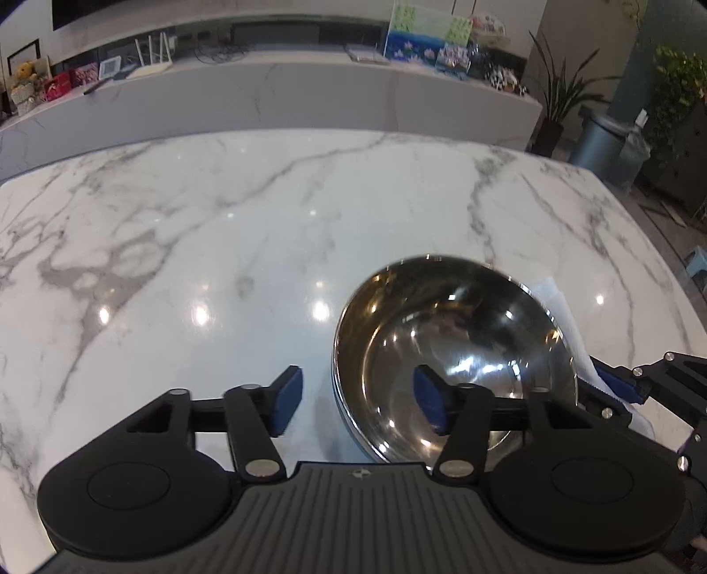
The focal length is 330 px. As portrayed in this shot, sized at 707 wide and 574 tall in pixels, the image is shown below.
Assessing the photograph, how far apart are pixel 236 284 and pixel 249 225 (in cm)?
6.8

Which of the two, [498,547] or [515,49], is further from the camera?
[515,49]

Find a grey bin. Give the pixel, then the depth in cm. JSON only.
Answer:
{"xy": [601, 141], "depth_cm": 123.0}

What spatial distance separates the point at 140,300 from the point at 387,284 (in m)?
0.191

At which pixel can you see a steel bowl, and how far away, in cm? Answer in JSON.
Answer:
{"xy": [459, 335], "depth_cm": 16.8}

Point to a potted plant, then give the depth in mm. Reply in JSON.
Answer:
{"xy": [556, 102], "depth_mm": 1274}

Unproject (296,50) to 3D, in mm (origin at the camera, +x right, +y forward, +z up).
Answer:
(-279, 1140, 1070)

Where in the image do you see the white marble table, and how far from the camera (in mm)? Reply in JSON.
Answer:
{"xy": [220, 230], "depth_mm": 269}

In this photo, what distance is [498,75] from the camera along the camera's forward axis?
1.201 metres

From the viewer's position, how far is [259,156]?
35.2cm

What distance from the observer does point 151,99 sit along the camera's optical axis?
95.6 cm

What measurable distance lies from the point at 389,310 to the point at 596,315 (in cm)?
25.2

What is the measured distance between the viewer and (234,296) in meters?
0.230

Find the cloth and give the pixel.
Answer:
(559, 309)

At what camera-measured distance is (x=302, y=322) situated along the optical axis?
22.6cm

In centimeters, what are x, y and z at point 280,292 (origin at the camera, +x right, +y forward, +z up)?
(-5.8, 23.8, 0.1)

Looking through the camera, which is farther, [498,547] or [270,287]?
[270,287]

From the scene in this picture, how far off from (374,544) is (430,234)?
0.933 ft

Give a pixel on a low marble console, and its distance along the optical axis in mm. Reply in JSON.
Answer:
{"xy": [274, 97], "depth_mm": 1105}

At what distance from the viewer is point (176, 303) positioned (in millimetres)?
218

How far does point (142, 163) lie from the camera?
32.7 cm

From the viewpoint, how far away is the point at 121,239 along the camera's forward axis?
0.248 meters

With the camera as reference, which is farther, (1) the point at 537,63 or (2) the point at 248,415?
(1) the point at 537,63
